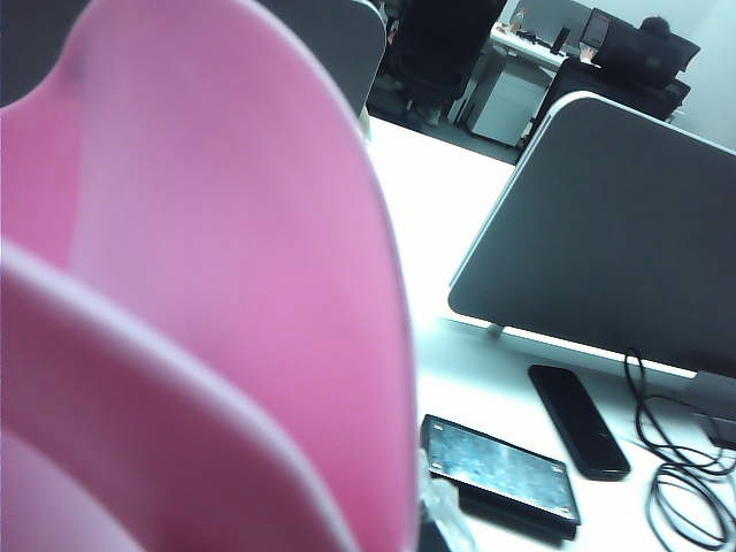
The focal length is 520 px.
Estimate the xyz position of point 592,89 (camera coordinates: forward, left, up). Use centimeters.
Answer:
(190.8, -79.2, 67.2)

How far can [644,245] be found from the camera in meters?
0.676

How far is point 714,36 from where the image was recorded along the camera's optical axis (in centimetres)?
392.2

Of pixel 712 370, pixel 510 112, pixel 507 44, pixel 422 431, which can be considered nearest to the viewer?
pixel 422 431

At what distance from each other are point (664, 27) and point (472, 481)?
12.460 feet

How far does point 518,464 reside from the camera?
0.544 metres

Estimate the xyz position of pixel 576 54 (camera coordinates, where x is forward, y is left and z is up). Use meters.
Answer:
(4.019, -1.545, 1.680)

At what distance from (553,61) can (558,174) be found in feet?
11.480

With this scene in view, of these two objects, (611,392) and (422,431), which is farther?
(611,392)

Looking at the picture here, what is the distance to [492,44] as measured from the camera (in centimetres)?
381.6

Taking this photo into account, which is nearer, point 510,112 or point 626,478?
point 626,478

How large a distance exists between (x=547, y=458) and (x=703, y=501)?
0.244 m

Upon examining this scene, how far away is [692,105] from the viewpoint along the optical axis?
3961 mm

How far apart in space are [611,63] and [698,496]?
5.452 feet

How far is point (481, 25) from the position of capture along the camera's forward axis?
9.386ft

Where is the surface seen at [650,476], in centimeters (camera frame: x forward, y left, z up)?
(64.4, -33.8, -24.8)

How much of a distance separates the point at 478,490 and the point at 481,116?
12.817ft

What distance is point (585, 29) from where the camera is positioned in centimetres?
391.5

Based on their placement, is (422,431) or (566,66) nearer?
(422,431)

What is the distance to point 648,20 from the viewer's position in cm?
341.1

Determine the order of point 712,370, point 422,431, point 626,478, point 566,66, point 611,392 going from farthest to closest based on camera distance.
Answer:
1. point 566,66
2. point 712,370
3. point 611,392
4. point 626,478
5. point 422,431

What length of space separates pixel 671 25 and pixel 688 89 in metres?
1.164

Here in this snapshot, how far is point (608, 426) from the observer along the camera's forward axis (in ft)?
2.214
